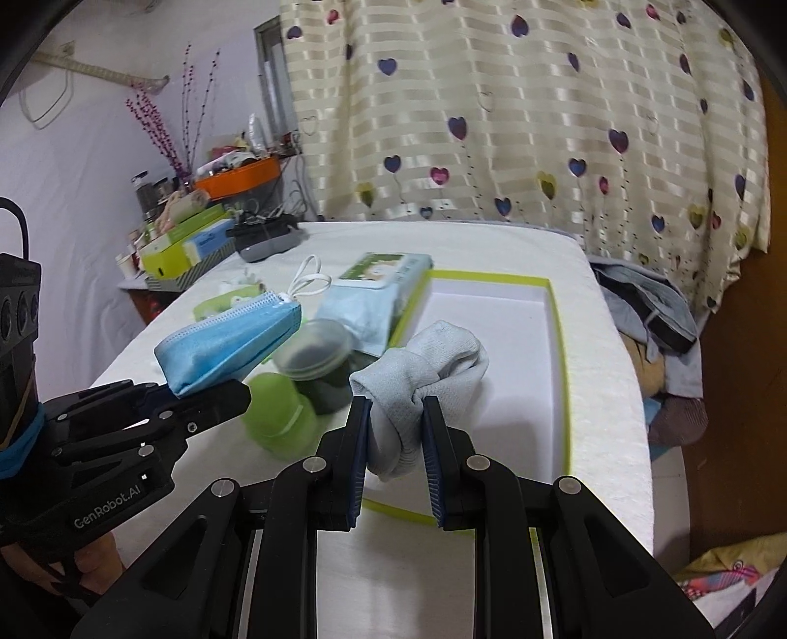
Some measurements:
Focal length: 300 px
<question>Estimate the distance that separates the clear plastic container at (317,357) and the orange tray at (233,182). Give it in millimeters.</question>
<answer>815mm</answer>
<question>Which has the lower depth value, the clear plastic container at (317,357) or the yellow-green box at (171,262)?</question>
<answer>the clear plastic container</answer>
